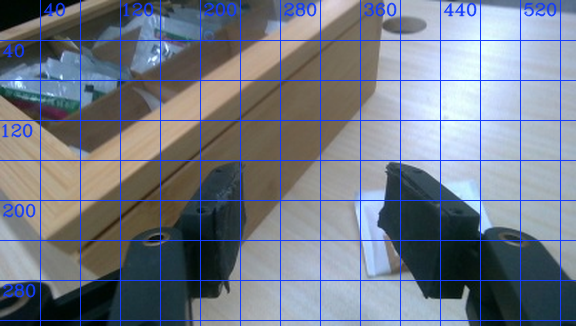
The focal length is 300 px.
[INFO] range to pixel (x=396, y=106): 24 cm
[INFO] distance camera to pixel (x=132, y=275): 5 cm
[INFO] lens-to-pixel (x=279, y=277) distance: 16 cm
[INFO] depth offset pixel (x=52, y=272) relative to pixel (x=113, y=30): -7 cm
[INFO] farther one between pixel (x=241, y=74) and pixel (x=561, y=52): Pixel (x=561, y=52)
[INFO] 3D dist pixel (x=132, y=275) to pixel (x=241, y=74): 10 cm
